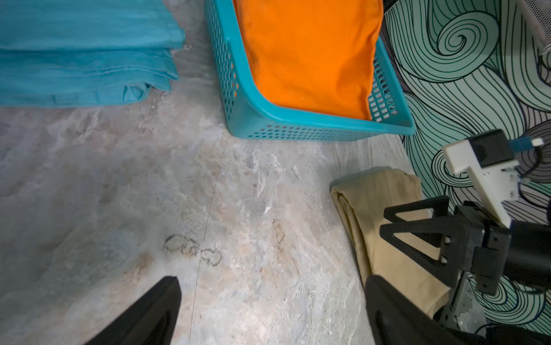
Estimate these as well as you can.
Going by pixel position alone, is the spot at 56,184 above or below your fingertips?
Above.
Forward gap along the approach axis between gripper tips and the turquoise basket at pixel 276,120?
96 millimetres.
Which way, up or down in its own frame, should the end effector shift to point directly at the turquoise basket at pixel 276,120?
Up.
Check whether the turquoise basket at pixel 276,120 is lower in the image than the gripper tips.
No.
